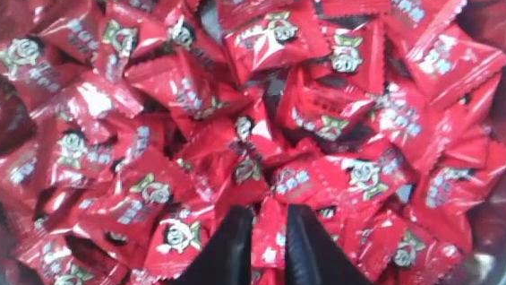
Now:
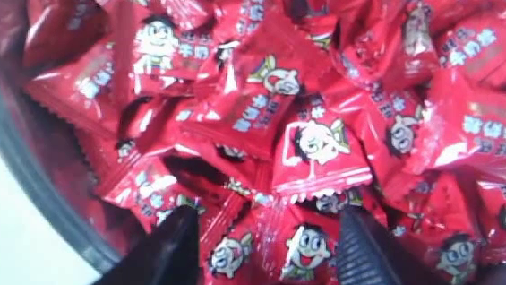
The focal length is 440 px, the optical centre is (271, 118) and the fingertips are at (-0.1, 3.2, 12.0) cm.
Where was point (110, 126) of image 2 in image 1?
[30, 203]
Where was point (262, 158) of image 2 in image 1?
[140, 243]
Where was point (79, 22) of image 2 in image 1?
[16, 125]
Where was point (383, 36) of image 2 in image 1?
[221, 176]
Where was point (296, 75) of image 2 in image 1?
[169, 187]
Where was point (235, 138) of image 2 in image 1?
[120, 228]
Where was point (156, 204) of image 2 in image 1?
[55, 270]
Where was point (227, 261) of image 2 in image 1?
out of view
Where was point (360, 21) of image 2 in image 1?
[207, 163]
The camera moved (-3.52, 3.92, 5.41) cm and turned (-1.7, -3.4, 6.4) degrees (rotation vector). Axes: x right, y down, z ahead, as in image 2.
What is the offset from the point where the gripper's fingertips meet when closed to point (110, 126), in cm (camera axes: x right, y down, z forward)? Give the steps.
In image 1: (30, 203)
Lens distortion: small
Corrected for the turn = (30, 203) rotated by (1.7, 3.4, -6.4) degrees = (74, 211)
Parallax in y = 211 - 126 = 85 px
Pixels from centre = 211 - 118 = 93 px
Depth = (focal length * move down - pixels from centre * move ahead) / parallax = (440 * 3.92 - 93 * 5.41) / 85 = (1724.8 - 503.13) / 85 = 1221.67 / 85 = 14.4 cm
Right of the camera = (x - centre x) * depth / focal length = (110 - 271) * 14.4 / 440 = -5.3 cm
Down from the camera = (y - centre y) * depth / focal length = (126 - 118) * 14.4 / 440 = 0.3 cm
From the fingertips = (right, down, depth) - fingertips = (-5.3, 0.3, 14.4) - (-0.1, 3.2, 12.0) = (-5.2, -2.9, 2.4) cm
Is that point where the fingertips would close? no
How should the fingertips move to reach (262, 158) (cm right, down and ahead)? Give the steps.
In image 1: (140, 243)
Lens distortion: small
Corrected for the turn = (140, 243) rotated by (1.7, 3.4, -6.4) degrees = (182, 239)
Parallax in y = 239 - 158 = 81 px
Pixels from centre = 239 - 118 = 121 px
Depth = (focal length * move down - pixels from centre * move ahead) / parallax = (440 * 3.92 - 121 * 5.41) / 81 = (1724.8 - 654.61) / 81 = 1070.19 / 81 = 13.2 cm
Right of the camera = (x - centre x) * depth / focal length = (262 - 271) * 13.2 / 440 = -0.3 cm
Down from the camera = (y - centre y) * depth / focal length = (158 - 118) * 13.2 / 440 = 1.2 cm
From the fingertips = (right, down, depth) - fingertips = (-0.3, 1.2, 13.2) - (-0.1, 3.2, 12.0) = (-0.2, -2.0, 1.2) cm
Is that point where the fingertips would close? no
